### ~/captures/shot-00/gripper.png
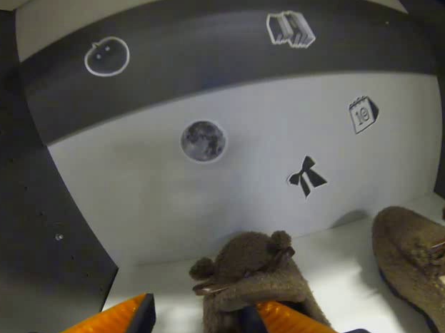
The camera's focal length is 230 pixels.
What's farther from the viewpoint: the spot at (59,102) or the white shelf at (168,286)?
Given the spot at (59,102) and the white shelf at (168,286), the farther one from the lens is the white shelf at (168,286).
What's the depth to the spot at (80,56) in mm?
In this image, the depth of the spot at (80,56) is roughly 160 mm.
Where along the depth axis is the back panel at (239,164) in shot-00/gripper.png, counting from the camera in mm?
The picture puts the back panel at (239,164) in shot-00/gripper.png at a depth of 212 mm.
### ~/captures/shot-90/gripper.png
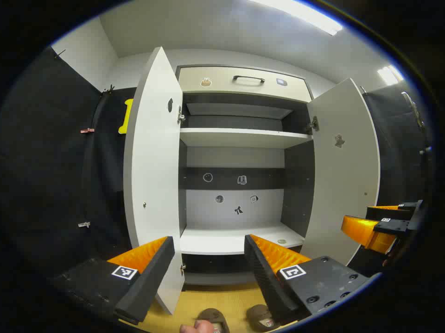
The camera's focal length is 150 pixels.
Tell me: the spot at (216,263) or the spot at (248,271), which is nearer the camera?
Weighing the spot at (216,263) against the spot at (248,271) for camera distance, the nearer is the spot at (248,271).
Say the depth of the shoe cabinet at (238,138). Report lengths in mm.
Looking through the camera, the shoe cabinet at (238,138) is about 543 mm away.
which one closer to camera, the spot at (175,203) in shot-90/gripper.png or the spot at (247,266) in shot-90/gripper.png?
Between the spot at (247,266) in shot-90/gripper.png and the spot at (175,203) in shot-90/gripper.png, the nearer to the camera turns out to be the spot at (175,203) in shot-90/gripper.png.
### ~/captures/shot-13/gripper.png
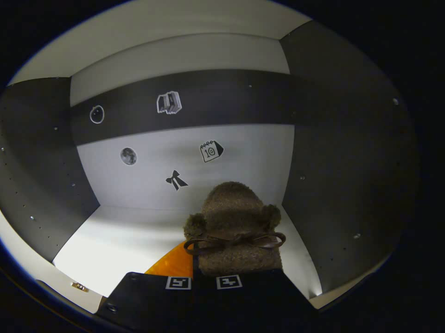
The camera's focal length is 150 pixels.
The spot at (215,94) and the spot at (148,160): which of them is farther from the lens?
Looking at the spot at (215,94) and the spot at (148,160), the one further back is the spot at (148,160).
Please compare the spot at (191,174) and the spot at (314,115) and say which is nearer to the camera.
Of the spot at (191,174) and the spot at (314,115), the lower depth value goes to the spot at (314,115).
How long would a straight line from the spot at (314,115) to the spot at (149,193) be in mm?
The spot at (314,115) and the spot at (149,193) are 364 mm apart.
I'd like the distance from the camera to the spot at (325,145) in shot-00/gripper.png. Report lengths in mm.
By my estimate, the spot at (325,145) in shot-00/gripper.png is 211 mm from the camera.
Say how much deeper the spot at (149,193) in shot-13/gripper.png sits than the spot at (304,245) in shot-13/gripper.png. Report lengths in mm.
The spot at (149,193) in shot-13/gripper.png sits deeper in the scene than the spot at (304,245) in shot-13/gripper.png, by 95 mm.
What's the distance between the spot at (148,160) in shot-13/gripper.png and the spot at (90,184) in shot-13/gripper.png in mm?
The direct distance between the spot at (148,160) in shot-13/gripper.png and the spot at (90,184) in shot-13/gripper.png works out to 217 mm.
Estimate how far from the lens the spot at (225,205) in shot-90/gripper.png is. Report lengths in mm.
The spot at (225,205) in shot-90/gripper.png lies at roughly 692 mm from the camera.
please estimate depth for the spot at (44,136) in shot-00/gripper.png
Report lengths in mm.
The camera depth at the spot at (44,136) in shot-00/gripper.png is 180 mm.
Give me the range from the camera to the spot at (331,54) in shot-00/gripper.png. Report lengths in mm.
The distance between the camera and the spot at (331,54) in shot-00/gripper.png comes out to 178 mm.
